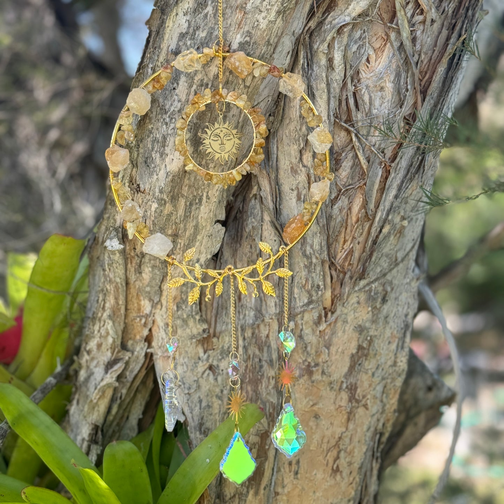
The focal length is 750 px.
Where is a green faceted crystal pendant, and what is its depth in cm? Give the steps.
Position in the image: (288, 432)
Opposite edges: (286, 403), (289, 458)
Span in the image = √((289 − 286)² + (458 − 403)²) = 55 px
Physical span ≈ 3.7 cm
Depth = focal length × physical span ÷ span in the image = 750 × 3.7 ÷ 55 = 50.5 cm
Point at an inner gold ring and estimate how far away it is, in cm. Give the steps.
Position in the image: (229, 173)
Opposite edges: (176, 147), (261, 153)
Span in the image = √((261 − 176)² + (153 − 147)²) = 85 px
Physical span ≈ 5.9 cm
Depth = focal length × physical span ÷ span in the image = 750 × 5.9 ÷ 85 = 52.1 cm
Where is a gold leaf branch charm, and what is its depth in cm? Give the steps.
Position in the image: (229, 270)
Opposite edges: (168, 280), (292, 271)
Span in the image = √((292 − 168)² + (280 − 271)²) = 124 px
Physical span ≈ 8.7 cm
Depth = focal length × physical span ÷ span in the image = 750 × 8.7 ÷ 124 = 52.6 cm
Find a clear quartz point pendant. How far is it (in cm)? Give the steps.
Position in the image: (170, 400)
Opposite edges: (170, 370), (171, 431)
Span in the image = √((171 − 170)² + (431 − 370)²) = 61 px
Physical span ≈ 4.2 cm
Depth = focal length × physical span ÷ span in the image = 750 × 4.2 ÷ 61 = 51.6 cm
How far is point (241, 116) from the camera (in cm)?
51.7
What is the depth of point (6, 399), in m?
0.522
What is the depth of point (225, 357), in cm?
55.9
